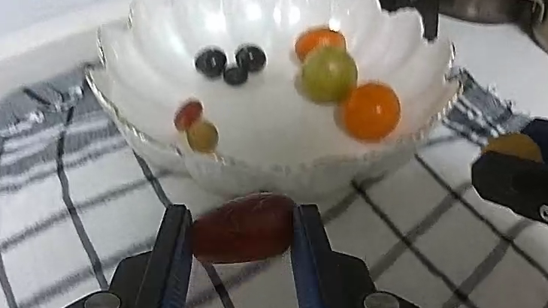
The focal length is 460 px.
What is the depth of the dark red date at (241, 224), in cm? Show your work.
Real size: about 1.7 cm
Edge pixels: (240, 199), (245, 262)
Size in the image = sqrt((245 - 240)^2 + (262 - 199)^2) = 63 px
Distance from the camera = focal length * real size / size in the image = 460 * 1.7 / 63 = 12.4 cm
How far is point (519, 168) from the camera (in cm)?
13.3
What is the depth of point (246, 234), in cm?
11.8
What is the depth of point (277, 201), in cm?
12.4
